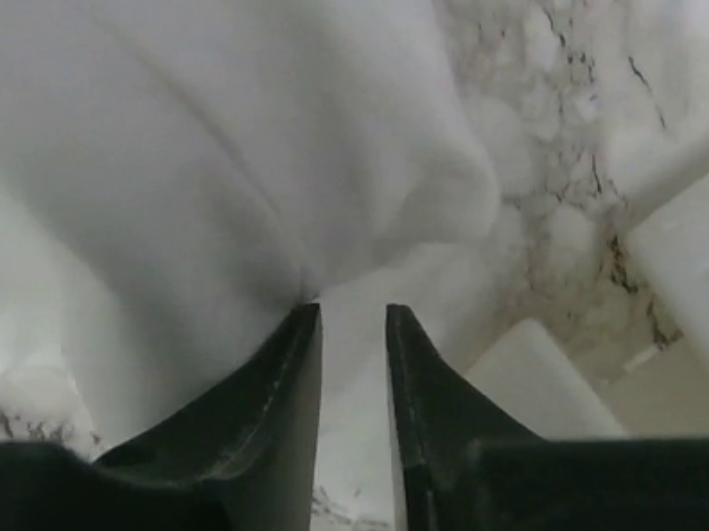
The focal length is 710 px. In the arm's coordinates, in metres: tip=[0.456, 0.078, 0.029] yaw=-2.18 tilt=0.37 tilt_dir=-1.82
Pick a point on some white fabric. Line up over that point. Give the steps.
White fabric: pixel (131, 97)
Going straight down, the gripper lands at: (338, 285)
Gap right in the image ≈ -0.031 m
Gap up in the image ≈ 0.057 m
Image right, in the arm's axes = (cos(yaw), sin(yaw)) = (cos(-2.18), sin(-2.18)) = (-0.572, -0.820)
Image up, in the arm's axes = (-sin(yaw), cos(yaw)) = (0.820, -0.572)
Move = gap right × image right + gap up × image up = -0.031 × (-0.572, -0.820) + 0.057 × (0.820, -0.572) = (0.064, -0.007) m
Target = tip + move = (0.456, 0.078) + (0.064, -0.007) = (0.520, 0.071) m
Length of the move = √(0.064² + (-0.007)²) = 0.064 m
Lined up to begin with (within 0.02 m)? 0.064 ≥ 0.02, so no
